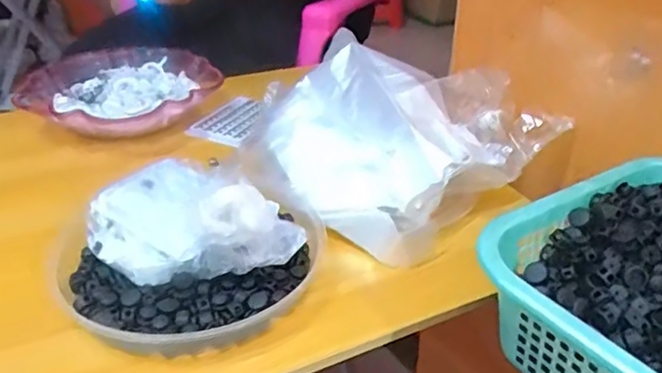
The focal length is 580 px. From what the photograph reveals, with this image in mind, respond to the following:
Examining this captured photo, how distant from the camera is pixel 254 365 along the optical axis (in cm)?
44.1

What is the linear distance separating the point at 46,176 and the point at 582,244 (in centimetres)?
58.1

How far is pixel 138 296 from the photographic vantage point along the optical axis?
1.582ft

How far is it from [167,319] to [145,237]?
3.11 inches

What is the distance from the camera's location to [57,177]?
2.220 feet

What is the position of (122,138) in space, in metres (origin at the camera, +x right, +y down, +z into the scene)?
(-0.271, -0.062, 0.751)

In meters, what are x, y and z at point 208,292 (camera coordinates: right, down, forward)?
(-0.104, 0.089, 0.490)

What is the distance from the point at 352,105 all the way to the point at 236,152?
157 mm

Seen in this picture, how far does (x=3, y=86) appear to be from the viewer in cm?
224.0

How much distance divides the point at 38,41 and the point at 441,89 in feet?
7.661

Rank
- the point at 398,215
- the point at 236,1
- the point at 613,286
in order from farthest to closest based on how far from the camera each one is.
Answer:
the point at 236,1, the point at 398,215, the point at 613,286

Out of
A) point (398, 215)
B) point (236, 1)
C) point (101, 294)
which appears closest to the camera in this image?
point (101, 294)

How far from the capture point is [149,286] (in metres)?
0.489

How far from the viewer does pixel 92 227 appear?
1.729 feet

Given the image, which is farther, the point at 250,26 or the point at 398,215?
the point at 250,26

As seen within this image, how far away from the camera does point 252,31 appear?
1150 millimetres

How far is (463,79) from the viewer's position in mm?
676

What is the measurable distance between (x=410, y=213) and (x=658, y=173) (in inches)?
9.05

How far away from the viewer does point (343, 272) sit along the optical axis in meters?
0.540

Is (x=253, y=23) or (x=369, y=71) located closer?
(x=369, y=71)

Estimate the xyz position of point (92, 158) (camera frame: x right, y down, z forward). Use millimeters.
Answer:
(-298, -36, 724)

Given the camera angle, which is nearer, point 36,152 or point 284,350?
point 284,350

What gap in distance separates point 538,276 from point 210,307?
264mm
